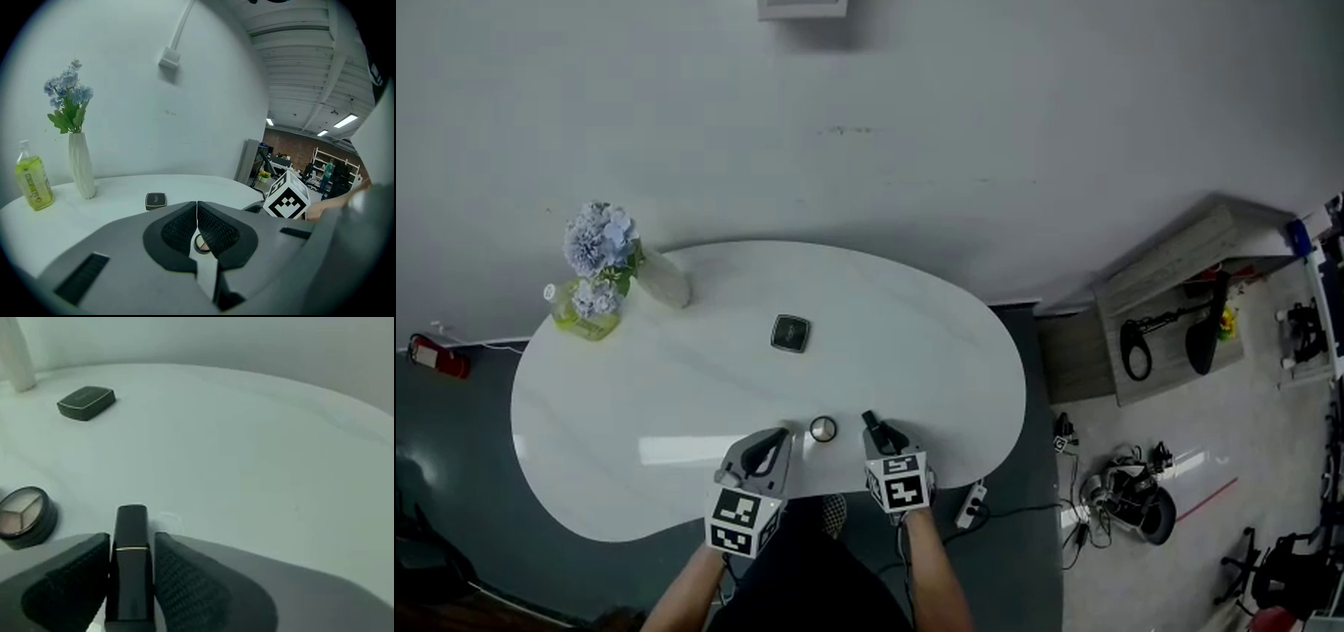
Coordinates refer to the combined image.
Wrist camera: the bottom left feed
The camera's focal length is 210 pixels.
Does the spot at pixel (x=79, y=414) fall at a range of less than 0.4 m from the camera? Format: JSON
=> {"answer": true}
Depth of the white tabletop at pixel (x=307, y=477) from the viewer in metres? Format: JSON
=> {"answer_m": 0.181}
depth of the square black compact at pixel (x=86, y=402)
(in metres) Format: JSON
=> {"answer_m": 0.234}
What's farther from the viewpoint: the round eyeshadow compact at pixel (x=22, y=516) or the spot at pixel (x=319, y=464)? Format: JSON
=> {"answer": "spot at pixel (x=319, y=464)"}
